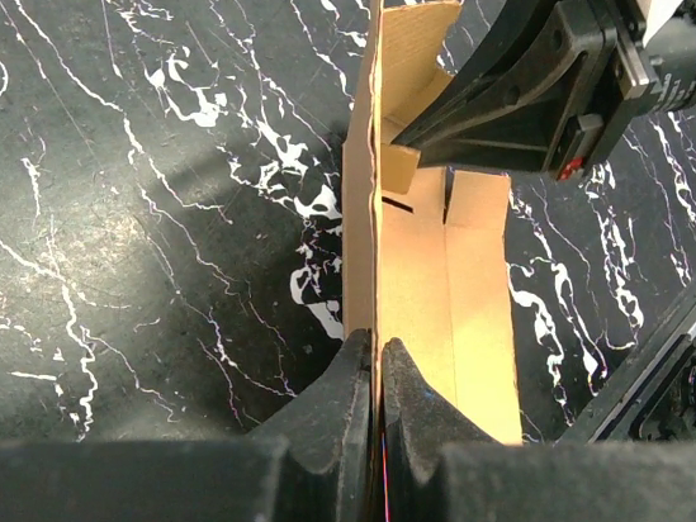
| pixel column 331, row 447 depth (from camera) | 7 cm |
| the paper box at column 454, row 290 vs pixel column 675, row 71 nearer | pixel column 675, row 71 |
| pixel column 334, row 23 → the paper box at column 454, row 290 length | 19 cm |
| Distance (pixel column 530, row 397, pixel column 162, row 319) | 26 cm |
